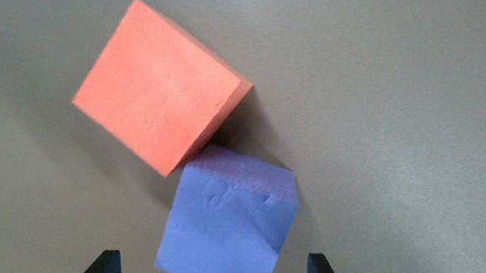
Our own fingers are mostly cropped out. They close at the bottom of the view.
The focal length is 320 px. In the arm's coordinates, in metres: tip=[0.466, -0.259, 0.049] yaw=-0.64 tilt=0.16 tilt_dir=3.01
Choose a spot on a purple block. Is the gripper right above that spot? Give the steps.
Purple block: at (229, 232)
Going straight down, the gripper lands at: (214, 269)
Gap right in the image ≈ 0.009 m
Gap up in the image ≈ 0.023 m
Image right, in the arm's axes = (cos(yaw), sin(yaw)) = (cos(-0.64), sin(-0.64)) = (0.802, -0.597)
Image up, in the arm's axes = (-sin(yaw), cos(yaw)) = (0.597, 0.802)
Move = gap right * image right + gap up * image up = 0.009 * (0.802, -0.597) + 0.023 * (0.597, 0.802) = (0.021, 0.013) m
Goal = tip + move = (0.466, -0.259) + (0.021, 0.013) = (0.487, -0.246) m
Distance to move = sqrt(0.021^2 + 0.013^2) = 0.025 m
Lined up (within 0.02 m)? 0.025 >= 0.02, so no
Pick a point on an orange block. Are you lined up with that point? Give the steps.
Orange block: at (158, 117)
Going straight down, the gripper lands at: (214, 269)
Gap right in the image ≈ -0.023 m
Gap up in the image ≈ 0.080 m
Image right, in the arm's axes = (cos(yaw), sin(yaw)) = (cos(-0.64), sin(-0.64)) = (0.802, -0.597)
Image up, in the arm's axes = (-sin(yaw), cos(yaw)) = (0.597, 0.802)
Move = gap right * image right + gap up * image up = -0.023 * (0.802, -0.597) + 0.080 * (0.597, 0.802) = (0.029, 0.078) m
Goal = tip + move = (0.466, -0.259) + (0.029, 0.078) = (0.495, -0.181) m
Distance to move = sqrt(0.029^2 + 0.078^2) = 0.083 m
Lined up (within 0.02 m)? 0.083 >= 0.02, so no
